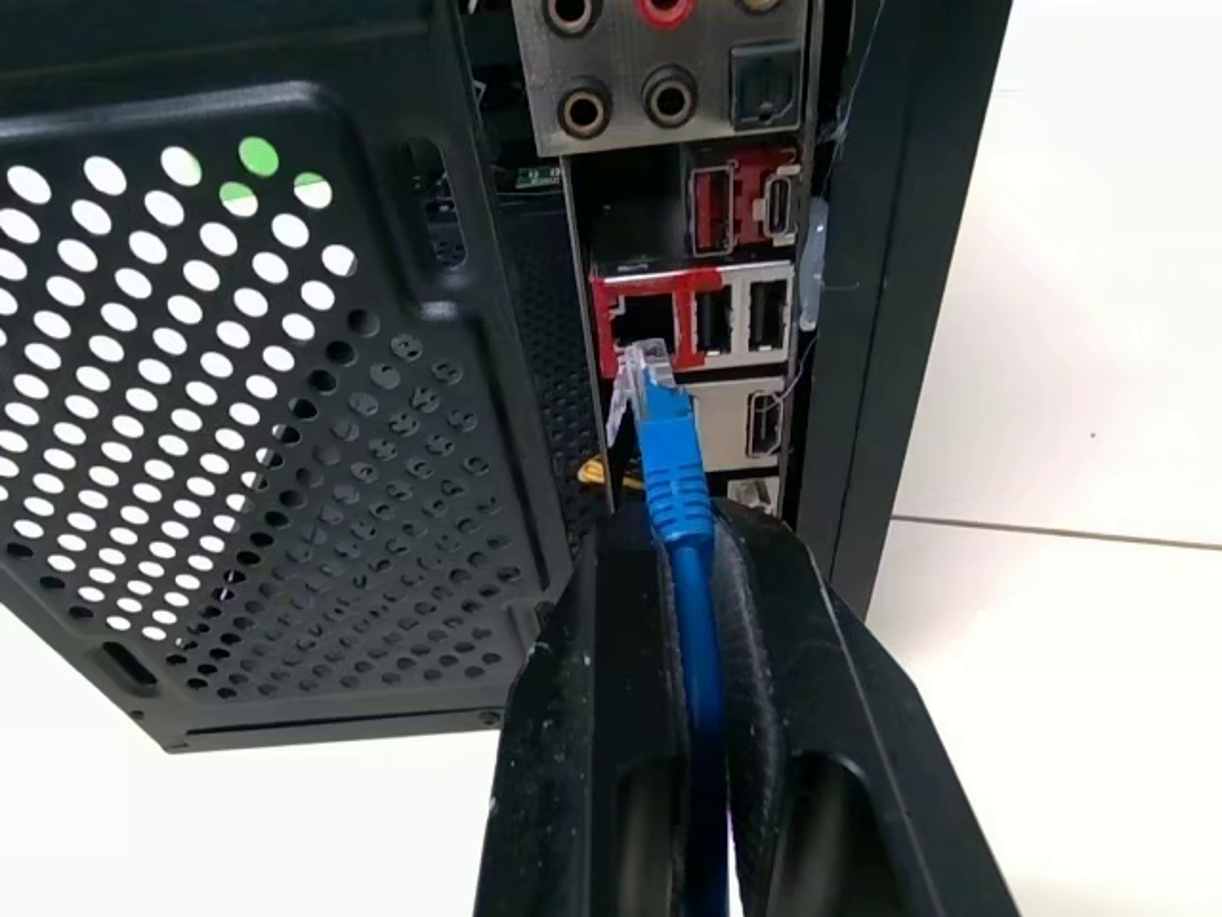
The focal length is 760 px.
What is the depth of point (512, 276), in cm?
11.3
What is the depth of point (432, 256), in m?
0.109
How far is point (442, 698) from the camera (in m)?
0.197
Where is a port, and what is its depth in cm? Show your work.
Position in the image: (715, 314)
Edges: (714, 291), (714, 354)
Span in the image = 354 - 291 = 63 px
Real span ≈ 1.0 cm
Depth = focal length · real span / span in the image = 760 · 1.0 / 63 = 12.1 cm
